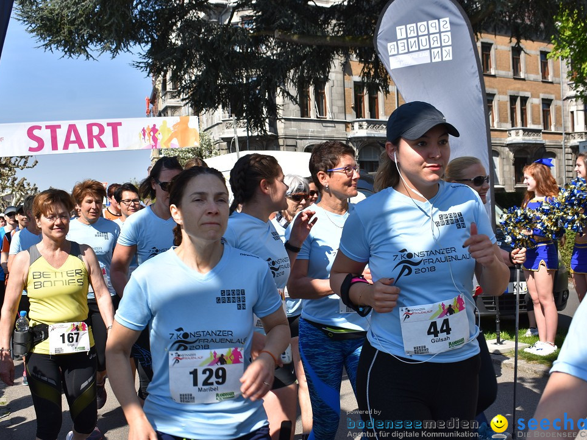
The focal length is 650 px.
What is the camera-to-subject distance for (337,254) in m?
3.06

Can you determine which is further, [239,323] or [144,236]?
[144,236]

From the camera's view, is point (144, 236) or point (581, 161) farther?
point (581, 161)

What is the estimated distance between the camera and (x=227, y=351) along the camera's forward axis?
103 inches

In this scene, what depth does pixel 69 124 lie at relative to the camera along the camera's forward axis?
40.1ft

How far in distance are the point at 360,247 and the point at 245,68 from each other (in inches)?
426

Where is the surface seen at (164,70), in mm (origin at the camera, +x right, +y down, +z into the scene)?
(-2551, -2956, 12968)

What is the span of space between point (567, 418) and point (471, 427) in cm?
135

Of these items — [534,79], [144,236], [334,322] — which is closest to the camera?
[334,322]

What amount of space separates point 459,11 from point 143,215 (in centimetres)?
385

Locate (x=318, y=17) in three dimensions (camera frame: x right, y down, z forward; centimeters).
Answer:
(49, -395, 1276)

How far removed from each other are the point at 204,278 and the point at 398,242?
827 millimetres

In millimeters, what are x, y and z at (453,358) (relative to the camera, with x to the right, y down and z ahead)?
(665, 575, 2707)

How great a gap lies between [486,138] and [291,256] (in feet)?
11.0

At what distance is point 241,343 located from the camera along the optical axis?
2660mm

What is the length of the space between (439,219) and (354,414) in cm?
311

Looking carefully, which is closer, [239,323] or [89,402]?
[239,323]

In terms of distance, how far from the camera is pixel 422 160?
2.75m

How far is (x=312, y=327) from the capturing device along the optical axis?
13.3ft

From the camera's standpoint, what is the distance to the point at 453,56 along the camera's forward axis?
265 inches

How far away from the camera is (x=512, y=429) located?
15.4ft

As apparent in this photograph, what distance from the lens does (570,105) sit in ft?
155

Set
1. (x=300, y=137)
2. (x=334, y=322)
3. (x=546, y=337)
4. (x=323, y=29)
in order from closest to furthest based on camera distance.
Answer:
(x=334, y=322) < (x=546, y=337) < (x=323, y=29) < (x=300, y=137)
